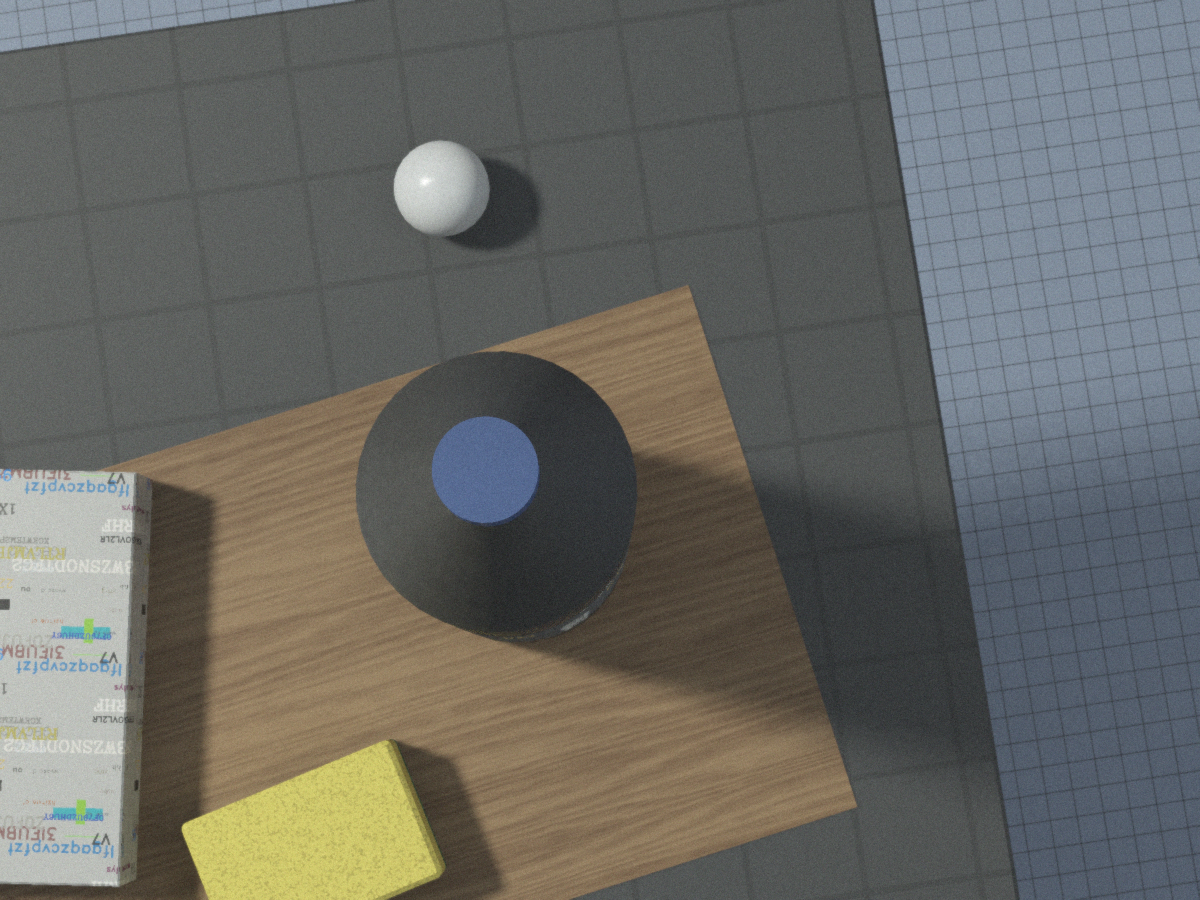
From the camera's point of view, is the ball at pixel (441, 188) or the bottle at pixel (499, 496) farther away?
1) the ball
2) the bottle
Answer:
1
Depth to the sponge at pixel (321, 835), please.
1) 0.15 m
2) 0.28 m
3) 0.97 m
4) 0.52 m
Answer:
3
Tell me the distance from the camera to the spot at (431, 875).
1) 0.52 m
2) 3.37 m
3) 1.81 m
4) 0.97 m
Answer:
4
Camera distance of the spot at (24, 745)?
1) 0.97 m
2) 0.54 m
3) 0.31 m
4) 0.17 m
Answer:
1
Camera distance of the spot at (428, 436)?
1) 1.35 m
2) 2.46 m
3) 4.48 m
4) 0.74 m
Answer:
4
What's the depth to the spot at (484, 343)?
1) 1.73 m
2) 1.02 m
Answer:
2
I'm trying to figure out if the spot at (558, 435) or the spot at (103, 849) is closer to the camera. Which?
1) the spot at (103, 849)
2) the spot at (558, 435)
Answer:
2
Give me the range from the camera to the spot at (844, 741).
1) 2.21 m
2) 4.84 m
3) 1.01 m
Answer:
3
